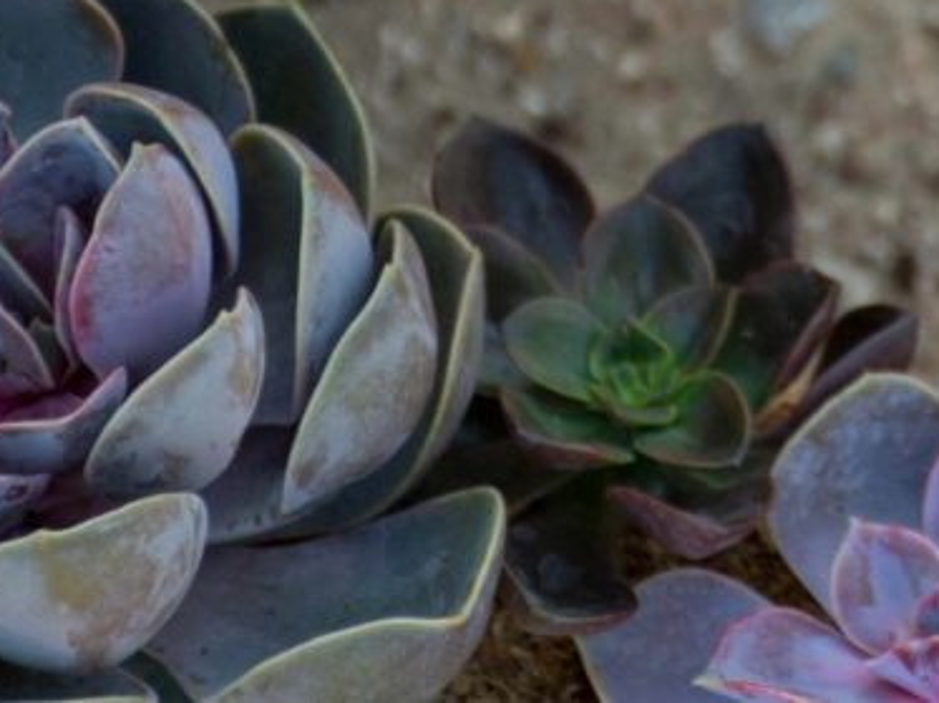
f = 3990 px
the green echeveria rosette seen at column 640, row 356 - width:
5.1 centimetres
depth at the green echeveria rosette seen at column 640, row 356:
40.3 centimetres
